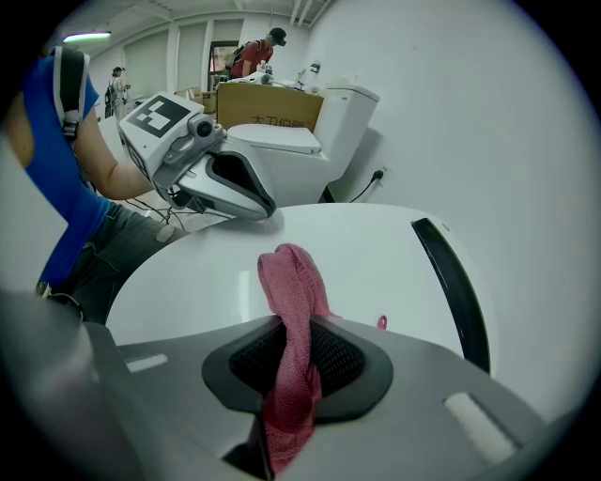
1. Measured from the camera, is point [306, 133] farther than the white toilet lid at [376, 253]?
yes
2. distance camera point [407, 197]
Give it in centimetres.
44.6 centimetres
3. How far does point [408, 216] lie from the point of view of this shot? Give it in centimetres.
23.1 centimetres
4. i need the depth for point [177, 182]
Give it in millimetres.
113 millimetres
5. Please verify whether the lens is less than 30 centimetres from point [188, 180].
yes
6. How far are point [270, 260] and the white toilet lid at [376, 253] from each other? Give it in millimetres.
137 millimetres
